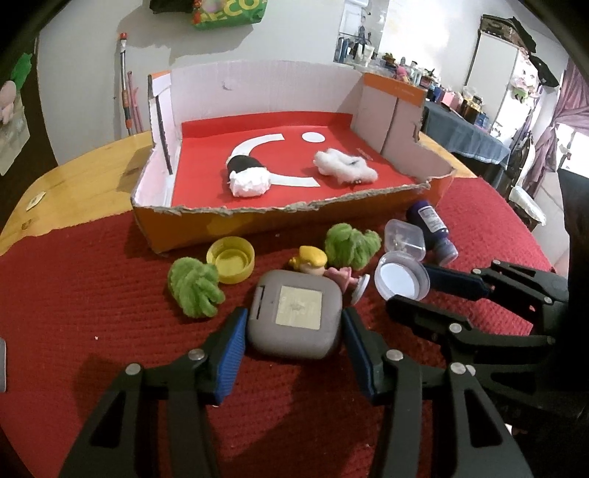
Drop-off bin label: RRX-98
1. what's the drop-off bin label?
RRX-98
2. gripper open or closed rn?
It's closed around a grey rounded-square object.
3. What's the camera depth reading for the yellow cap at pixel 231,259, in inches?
It's roughly 5.6 in from the lens.
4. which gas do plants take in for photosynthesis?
Carbon dioxide
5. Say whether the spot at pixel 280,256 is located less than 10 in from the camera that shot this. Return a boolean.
true
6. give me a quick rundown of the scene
A table with a dark red cloth holds an open cardboard box with a red inside and white fluffy pieces in it. In front of it are green bundles, a yellow lid, a small figurine, a dark bottle and a grey object between black and blue gripper fingers. The room behind has a cluttered table and a purple curtain.
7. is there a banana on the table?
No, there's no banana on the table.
